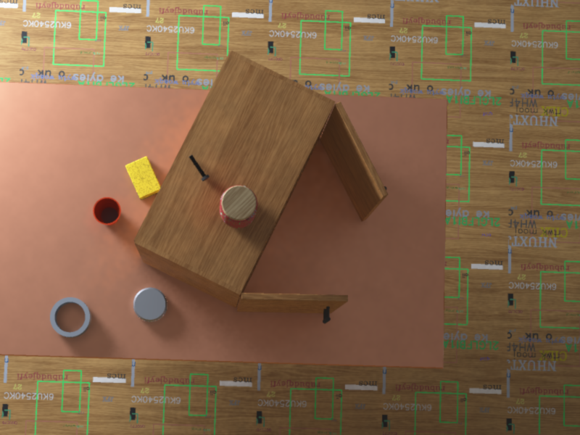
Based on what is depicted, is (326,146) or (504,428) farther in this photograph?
(504,428)

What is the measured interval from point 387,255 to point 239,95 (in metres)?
0.692

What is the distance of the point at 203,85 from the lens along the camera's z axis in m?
4.546

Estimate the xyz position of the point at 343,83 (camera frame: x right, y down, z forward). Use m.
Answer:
(0.161, -0.405, 4.570)

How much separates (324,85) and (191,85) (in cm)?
40.0

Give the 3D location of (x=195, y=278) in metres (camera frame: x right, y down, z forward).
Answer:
(-0.220, 0.141, 3.510)

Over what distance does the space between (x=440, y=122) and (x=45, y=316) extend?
3.703ft

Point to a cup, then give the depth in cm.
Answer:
[106, 211], 384.1 cm

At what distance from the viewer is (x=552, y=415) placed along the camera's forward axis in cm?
448.3

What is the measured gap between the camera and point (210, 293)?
3.781 m

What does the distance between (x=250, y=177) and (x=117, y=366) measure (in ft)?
4.051

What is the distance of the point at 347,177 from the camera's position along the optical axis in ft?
12.318

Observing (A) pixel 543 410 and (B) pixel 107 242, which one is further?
(A) pixel 543 410

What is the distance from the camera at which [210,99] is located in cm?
341.2

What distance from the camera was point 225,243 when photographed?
3.374 m

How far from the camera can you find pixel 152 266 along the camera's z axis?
3.820 meters

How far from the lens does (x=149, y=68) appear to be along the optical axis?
4.543 metres

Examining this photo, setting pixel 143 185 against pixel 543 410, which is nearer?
pixel 143 185
